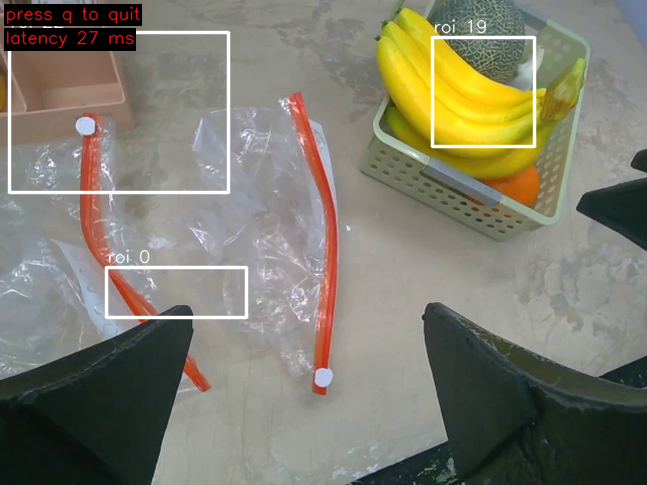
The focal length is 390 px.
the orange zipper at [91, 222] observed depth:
31.4 centimetres.
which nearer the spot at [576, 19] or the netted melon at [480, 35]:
The netted melon at [480, 35].
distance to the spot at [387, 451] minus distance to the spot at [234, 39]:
-12.2 centimetres.
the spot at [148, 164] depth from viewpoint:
40.1 centimetres.
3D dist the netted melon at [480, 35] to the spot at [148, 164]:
37.2 centimetres.
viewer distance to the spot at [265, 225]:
40.6 centimetres.
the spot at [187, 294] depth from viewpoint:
36.7 centimetres.
